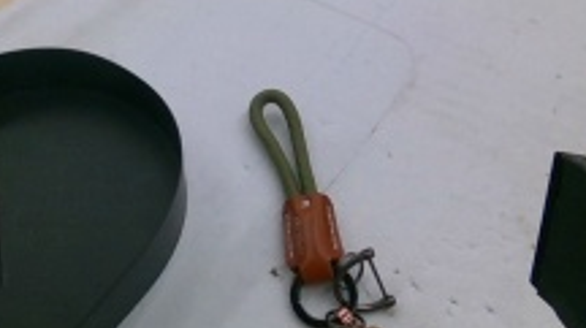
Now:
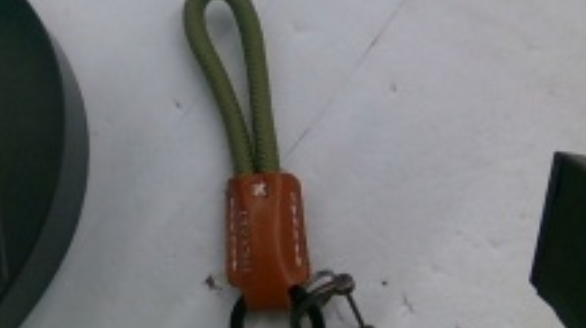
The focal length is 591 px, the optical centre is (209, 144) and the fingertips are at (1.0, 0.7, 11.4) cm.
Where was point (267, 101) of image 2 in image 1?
[306, 157]
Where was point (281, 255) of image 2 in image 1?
[323, 243]
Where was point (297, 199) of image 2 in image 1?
[331, 210]
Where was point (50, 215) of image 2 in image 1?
[161, 228]
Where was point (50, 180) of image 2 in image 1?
[163, 207]
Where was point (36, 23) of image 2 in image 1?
[162, 106]
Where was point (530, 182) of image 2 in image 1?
[489, 208]
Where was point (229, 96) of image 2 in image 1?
[281, 156]
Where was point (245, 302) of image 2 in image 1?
[300, 277]
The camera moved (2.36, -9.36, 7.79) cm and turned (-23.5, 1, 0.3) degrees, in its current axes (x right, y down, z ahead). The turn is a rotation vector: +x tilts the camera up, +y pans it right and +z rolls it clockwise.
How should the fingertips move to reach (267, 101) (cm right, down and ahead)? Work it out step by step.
Same point in image 1: (306, 157)
Lens distortion: small
Without the rotation = (306, 157) rotated by (23.5, -1, -0.3) degrees = (302, -98)
Parallax in y = -98 − 101 = -199 px
Pixels from centre = -98 − 144 = -242 px
Depth = (focal length × move down − pixels from centre × move ahead) / parallax = (591 × (-9.36) − (-242) × 7.79) / (-199) = (-5531.76 − (-1885.18)) / (-199) = -3646.58 / (-199) = 18.3 cm
Right of the camera = (x − centre x) × depth / focal length = (267 − 209) × 18.3 / 591 = 1.8 cm
Down from the camera = (y − centre y) × depth / focal length = (101 − 144) × 18.3 / 591 = -1.3 cm
From the fingertips = (right, down, depth) − fingertips = (1.8, -1.3, 18.3) − (1.0, 0.7, 11.4) = (0.8, -2.0, 6.9) cm
If I closed now, would that point be between the fingertips? no
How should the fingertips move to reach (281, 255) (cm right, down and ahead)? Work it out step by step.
Same point in image 1: (323, 243)
Lens distortion: small
Without the rotation = (323, 243) rotated by (23.5, -1, -0.3) degrees = (314, -4)
Parallax in y = -4 − 255 = -259 px
Pixels from centre = -4 − 144 = -148 px
Depth = (focal length × move down − pixels from centre × move ahead) / parallax = (591 × (-9.36) − (-148) × 7.79) / (-259) = (-5531.76 − (-1152.92)) / (-259) = -4378.84 / (-259) = 16.9 cm
Right of the camera = (x − centre x) × depth / focal length = (281 − 209) × 16.9 / 591 = 2.1 cm
Down from the camera = (y − centre y) × depth / focal length = (255 − 144) × 16.9 / 591 = 3.2 cm
From the fingertips = (right, down, depth) − fingertips = (2.1, 3.2, 16.9) − (1.0, 0.7, 11.4) = (1.1, 2.5, 5.5) cm
If I closed now, would that point be between the fingertips? no
